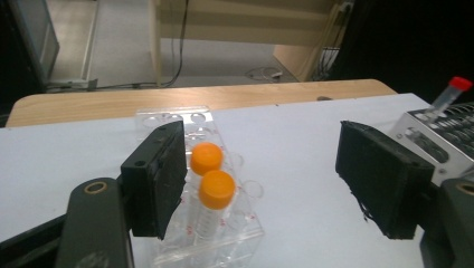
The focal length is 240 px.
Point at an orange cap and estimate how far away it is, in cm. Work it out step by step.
Pixel: (218, 184)
Endpoints: (210, 208), (222, 171)
Span in the image = sqrt((222 - 210)**2 + (208 - 171)**2) = 39 px
True span ~ 2.2 cm
Depth = focal length * true span / span in the image = 240 * 2.2 / 39 = 13.5 cm
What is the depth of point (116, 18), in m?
2.373
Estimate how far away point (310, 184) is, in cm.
31.3
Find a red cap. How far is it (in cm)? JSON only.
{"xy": [460, 83], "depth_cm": 32.5}
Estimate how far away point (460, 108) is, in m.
0.401
